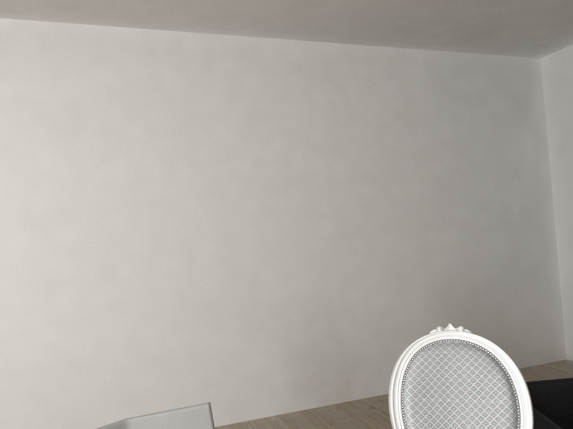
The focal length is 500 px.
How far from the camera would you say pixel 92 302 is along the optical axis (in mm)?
2746

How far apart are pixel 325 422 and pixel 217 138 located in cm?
181

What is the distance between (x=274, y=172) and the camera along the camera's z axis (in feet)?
10.3

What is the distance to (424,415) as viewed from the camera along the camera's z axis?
4.28ft

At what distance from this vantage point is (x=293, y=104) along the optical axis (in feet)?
10.5

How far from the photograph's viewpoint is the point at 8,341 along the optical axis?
8.53 ft

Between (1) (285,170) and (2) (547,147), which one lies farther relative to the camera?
(2) (547,147)

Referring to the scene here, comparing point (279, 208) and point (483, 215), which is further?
point (483, 215)

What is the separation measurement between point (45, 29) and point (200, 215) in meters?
1.34

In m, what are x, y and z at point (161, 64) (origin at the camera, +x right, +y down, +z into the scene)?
(-0.74, -0.89, 2.95)

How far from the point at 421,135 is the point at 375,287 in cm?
113

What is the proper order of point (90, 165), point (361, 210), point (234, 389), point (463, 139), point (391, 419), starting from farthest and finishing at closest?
point (463, 139)
point (361, 210)
point (234, 389)
point (90, 165)
point (391, 419)

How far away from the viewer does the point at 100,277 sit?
9.08 ft

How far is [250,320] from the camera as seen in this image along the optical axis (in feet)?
9.95

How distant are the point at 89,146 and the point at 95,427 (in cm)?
155

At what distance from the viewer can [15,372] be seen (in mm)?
2604

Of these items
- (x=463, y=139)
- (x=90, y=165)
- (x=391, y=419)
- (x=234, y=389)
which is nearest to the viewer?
(x=391, y=419)

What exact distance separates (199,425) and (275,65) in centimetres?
253

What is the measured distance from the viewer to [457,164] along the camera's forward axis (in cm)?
361

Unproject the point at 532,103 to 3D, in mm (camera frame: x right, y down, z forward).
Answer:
(1928, -873, 3882)

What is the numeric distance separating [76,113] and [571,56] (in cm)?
346

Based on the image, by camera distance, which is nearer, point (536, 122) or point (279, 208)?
point (279, 208)

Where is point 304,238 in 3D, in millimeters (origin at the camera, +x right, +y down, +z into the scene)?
(113, 153, 3182)
